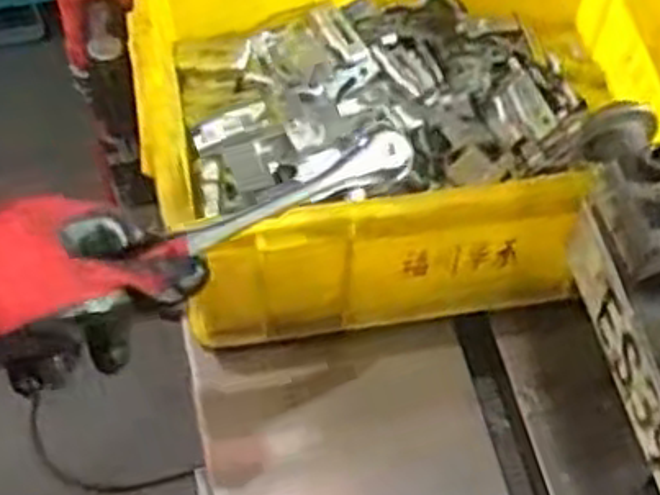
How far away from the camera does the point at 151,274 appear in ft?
1.521

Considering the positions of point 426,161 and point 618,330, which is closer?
point 618,330

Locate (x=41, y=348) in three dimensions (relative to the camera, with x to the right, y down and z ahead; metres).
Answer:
(-0.121, 0.043, 0.442)

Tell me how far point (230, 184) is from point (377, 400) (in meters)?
0.165

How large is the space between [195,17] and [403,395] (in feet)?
1.040

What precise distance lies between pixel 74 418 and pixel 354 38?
1.095 metres

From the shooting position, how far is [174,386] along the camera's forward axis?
5.480 feet

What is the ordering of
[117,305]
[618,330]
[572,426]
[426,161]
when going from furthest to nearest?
[426,161]
[572,426]
[618,330]
[117,305]

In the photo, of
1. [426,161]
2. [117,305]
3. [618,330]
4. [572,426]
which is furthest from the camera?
[426,161]

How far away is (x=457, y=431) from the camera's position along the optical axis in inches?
24.75

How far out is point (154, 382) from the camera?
1663 millimetres

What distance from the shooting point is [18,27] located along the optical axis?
7.188 feet

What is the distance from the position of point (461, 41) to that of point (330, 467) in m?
0.334

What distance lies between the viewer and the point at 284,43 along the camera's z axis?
0.730m

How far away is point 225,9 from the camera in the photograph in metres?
0.759

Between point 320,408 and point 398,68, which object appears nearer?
point 320,408

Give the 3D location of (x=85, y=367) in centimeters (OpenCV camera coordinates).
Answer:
(-38.1, 18.9, 163.9)

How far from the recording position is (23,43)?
2.224 meters

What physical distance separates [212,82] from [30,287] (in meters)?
0.312

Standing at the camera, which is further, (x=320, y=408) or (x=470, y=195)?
(x=320, y=408)

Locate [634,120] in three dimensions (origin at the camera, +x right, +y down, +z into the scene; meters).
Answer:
(0.158, -0.065, 0.543)

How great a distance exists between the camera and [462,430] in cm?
62.9

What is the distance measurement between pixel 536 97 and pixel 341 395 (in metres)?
0.247
